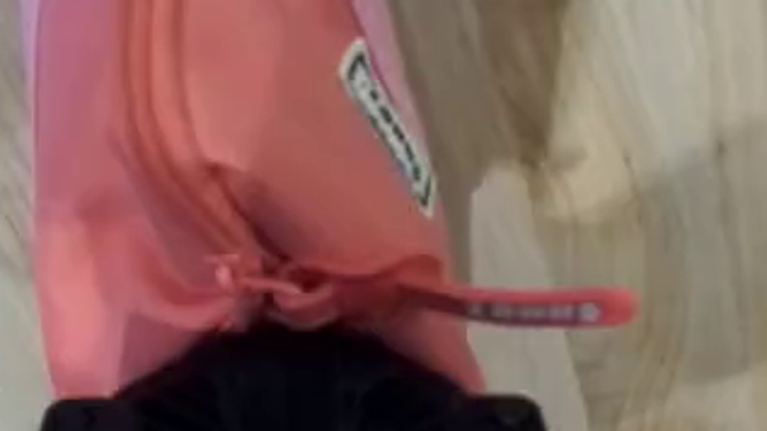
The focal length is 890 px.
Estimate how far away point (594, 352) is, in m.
0.250
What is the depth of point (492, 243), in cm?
23.7
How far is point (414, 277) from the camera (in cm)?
17.8
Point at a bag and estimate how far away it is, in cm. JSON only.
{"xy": [202, 110], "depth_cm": 16.9}
